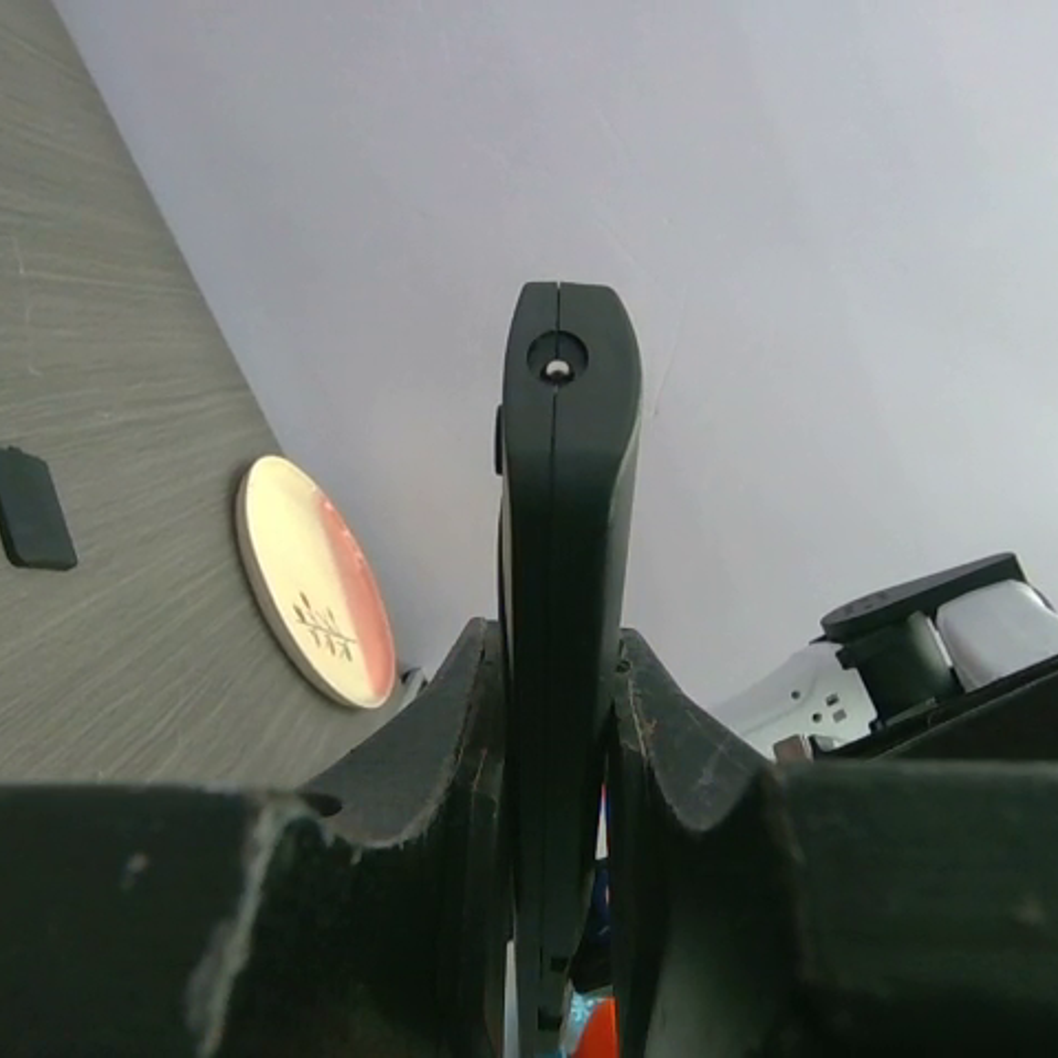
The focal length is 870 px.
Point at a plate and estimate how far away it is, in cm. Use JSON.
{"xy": [318, 580], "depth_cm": 67.0}
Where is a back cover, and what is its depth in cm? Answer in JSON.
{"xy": [25, 505], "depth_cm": 38.8}
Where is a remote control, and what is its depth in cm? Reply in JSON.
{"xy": [567, 441], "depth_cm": 7.7}
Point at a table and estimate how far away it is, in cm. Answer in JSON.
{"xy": [3, 265], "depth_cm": 45.7}
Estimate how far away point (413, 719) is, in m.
0.097
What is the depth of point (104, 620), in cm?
41.5
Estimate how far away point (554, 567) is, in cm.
8.0
